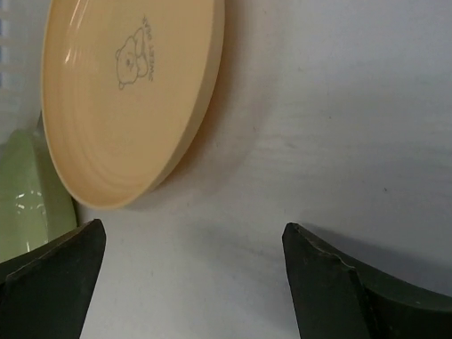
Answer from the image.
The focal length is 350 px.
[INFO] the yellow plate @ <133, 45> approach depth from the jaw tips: 0.149 m
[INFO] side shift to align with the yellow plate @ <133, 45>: 0.046 m to the left
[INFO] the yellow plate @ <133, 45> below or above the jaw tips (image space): above
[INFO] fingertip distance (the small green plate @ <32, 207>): 0.286 m
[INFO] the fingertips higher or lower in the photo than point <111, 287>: higher
